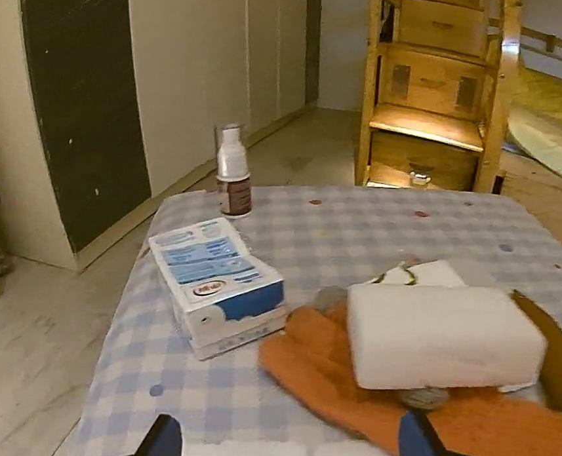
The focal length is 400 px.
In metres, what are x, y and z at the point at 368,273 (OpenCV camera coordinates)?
(0.070, 0.035, 0.319)

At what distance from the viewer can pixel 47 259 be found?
1097mm

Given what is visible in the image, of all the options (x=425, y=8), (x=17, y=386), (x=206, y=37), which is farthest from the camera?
(x=425, y=8)

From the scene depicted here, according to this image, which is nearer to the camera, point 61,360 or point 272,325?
point 272,325

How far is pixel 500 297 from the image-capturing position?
211 millimetres

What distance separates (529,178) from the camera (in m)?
1.173

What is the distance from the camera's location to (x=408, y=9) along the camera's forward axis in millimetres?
1693

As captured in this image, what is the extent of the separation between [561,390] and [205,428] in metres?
0.217

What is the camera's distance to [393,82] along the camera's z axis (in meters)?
1.563

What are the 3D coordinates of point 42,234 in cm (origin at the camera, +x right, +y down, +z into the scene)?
(-69.0, -1.7, 103.8)

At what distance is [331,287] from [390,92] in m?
1.500

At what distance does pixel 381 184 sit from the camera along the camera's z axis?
5.125ft

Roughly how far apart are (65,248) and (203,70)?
0.837 m

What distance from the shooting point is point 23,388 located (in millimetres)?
700

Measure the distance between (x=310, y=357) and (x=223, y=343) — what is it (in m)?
0.054

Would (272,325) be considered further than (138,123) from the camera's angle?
No

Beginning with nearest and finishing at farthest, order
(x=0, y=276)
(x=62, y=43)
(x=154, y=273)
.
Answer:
(x=154, y=273), (x=62, y=43), (x=0, y=276)

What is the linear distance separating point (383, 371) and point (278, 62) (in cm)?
211.2

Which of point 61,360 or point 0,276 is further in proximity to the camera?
point 0,276

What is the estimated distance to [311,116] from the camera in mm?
2556

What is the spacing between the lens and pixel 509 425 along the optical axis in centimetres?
15.7

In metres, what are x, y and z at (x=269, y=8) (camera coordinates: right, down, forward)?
(-0.062, -1.116, 1.818)

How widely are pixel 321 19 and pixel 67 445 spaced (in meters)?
2.727
